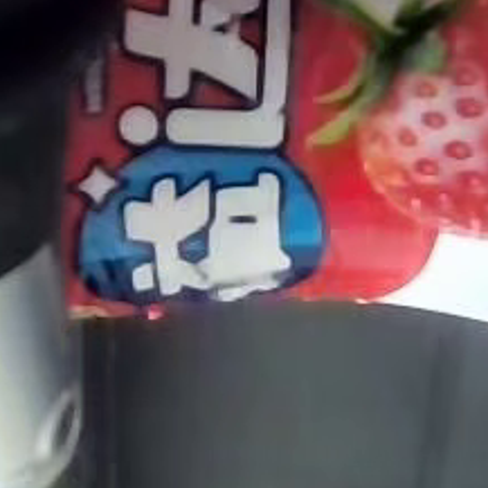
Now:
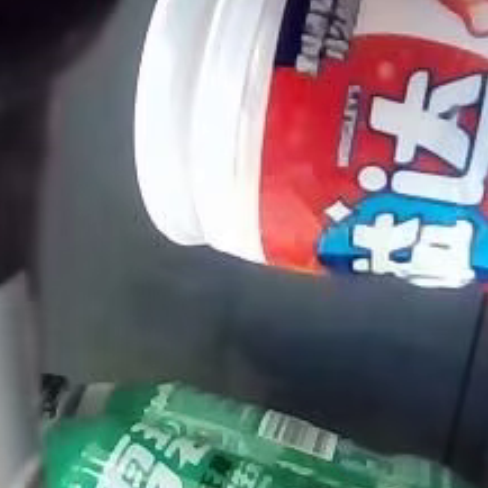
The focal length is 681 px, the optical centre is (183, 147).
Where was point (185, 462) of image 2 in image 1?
out of view
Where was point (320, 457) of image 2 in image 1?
out of view
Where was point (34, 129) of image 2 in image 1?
on the gripper
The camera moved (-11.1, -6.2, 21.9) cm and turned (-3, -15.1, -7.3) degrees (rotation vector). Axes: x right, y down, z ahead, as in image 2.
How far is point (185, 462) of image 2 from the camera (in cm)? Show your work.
In image 1: out of view, so can't triangulate
Depth by eye ≈ 30.2 cm
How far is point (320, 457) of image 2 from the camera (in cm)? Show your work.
In image 1: out of view, so can't triangulate
Depth by eye ≈ 32.4 cm
